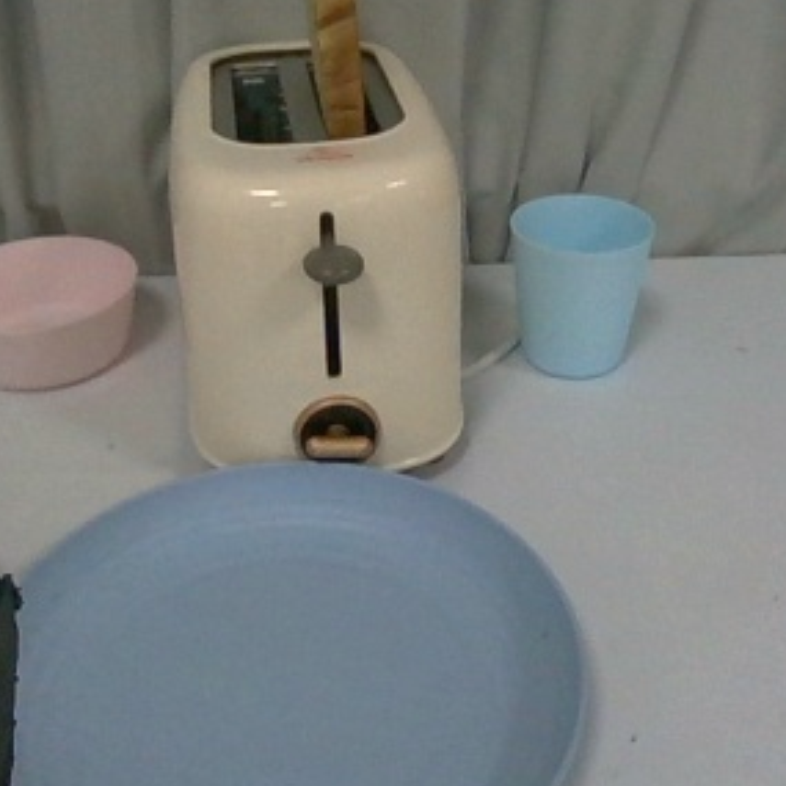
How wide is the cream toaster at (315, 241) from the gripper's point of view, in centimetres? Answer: The breadth of the cream toaster at (315, 241) is about 12.9 centimetres.
